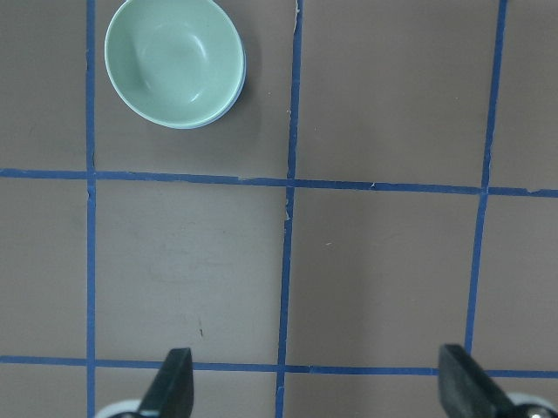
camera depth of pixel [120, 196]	49.3 cm
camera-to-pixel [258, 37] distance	47.8 cm
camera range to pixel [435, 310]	51.9 cm
